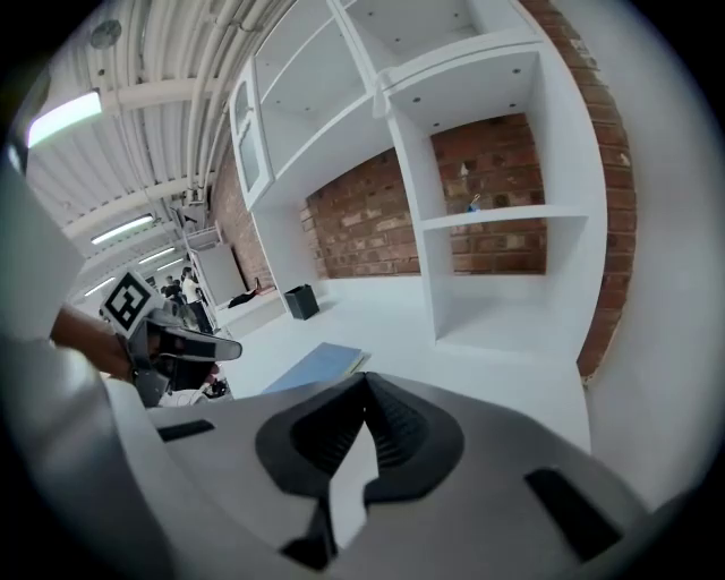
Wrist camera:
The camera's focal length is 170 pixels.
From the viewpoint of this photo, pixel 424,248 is 11 inches away.
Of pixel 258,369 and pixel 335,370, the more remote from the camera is pixel 258,369.
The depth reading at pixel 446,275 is 16 inches.
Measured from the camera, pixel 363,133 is 13 inches away.
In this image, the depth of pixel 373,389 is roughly 4 inches.
